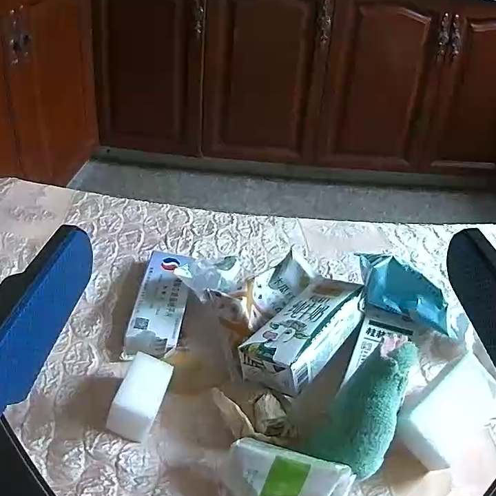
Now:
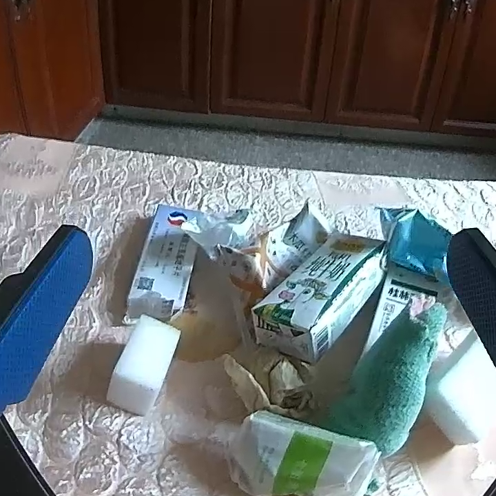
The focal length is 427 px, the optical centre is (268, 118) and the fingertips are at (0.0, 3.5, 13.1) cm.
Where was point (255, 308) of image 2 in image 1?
[242, 347]
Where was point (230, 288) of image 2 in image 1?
[219, 329]
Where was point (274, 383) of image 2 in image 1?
[258, 413]
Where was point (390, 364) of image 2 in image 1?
[363, 397]
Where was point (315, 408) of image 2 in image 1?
[296, 436]
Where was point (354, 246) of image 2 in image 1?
[333, 291]
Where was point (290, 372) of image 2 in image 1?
[273, 403]
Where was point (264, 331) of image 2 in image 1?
[250, 367]
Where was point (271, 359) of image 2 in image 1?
[256, 393]
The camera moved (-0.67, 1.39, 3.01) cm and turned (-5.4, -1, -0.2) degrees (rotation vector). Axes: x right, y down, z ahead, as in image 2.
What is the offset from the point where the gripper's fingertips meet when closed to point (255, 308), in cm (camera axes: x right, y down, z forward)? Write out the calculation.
In image 1: (242, 347)
Lens distortion: too large to triangulate
Estimated depth: about 26.2 cm
Right of the camera: about -0.8 cm
Down from the camera: about 12.6 cm
Offset = (right, down, depth) - fingertips = (-0.8, 12.6, 26.2) - (0.0, 3.5, 13.1) = (-0.8, 9.1, 13.1) cm
If I closed now, would that point be between the fingertips? no
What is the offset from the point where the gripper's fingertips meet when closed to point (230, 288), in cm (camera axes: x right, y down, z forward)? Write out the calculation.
In image 1: (219, 329)
Lens distortion: too large to triangulate
Estimated depth: about 30.9 cm
Right of the camera: about -2.9 cm
Down from the camera: about 13.1 cm
Offset = (right, down, depth) - fingertips = (-2.9, 13.1, 30.9) - (0.0, 3.5, 13.1) = (-2.9, 9.6, 17.8) cm
If I closed now, would that point be between the fingertips? no
